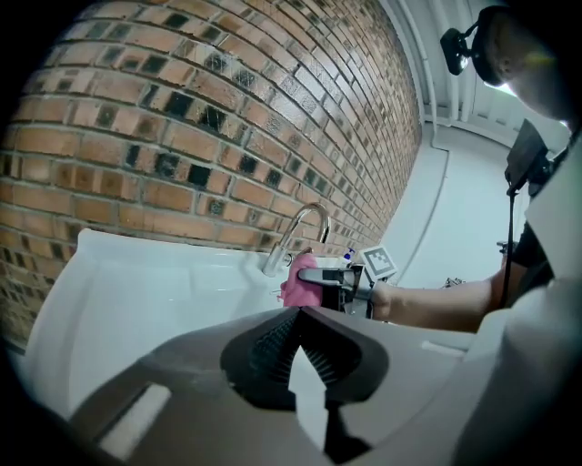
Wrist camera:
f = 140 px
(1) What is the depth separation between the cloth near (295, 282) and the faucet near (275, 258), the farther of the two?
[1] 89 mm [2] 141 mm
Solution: [2]
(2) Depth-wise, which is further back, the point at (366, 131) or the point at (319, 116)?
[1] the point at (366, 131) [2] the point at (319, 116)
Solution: [1]
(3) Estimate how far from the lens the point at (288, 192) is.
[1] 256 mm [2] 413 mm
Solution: [2]
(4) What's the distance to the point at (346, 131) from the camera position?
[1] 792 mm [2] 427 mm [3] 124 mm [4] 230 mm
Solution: [2]
